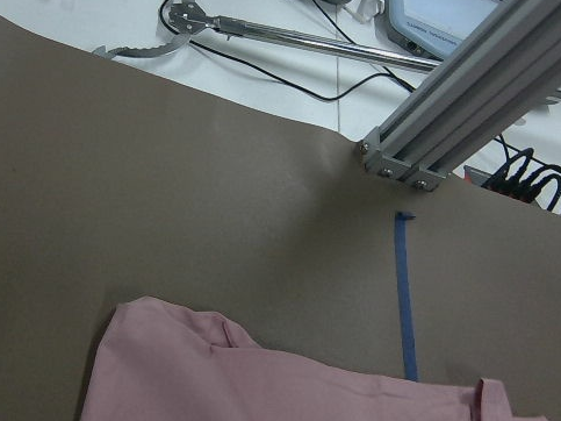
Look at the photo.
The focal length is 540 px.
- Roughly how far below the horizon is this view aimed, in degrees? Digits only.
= 51
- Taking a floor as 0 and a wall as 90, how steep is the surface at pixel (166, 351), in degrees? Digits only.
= 2
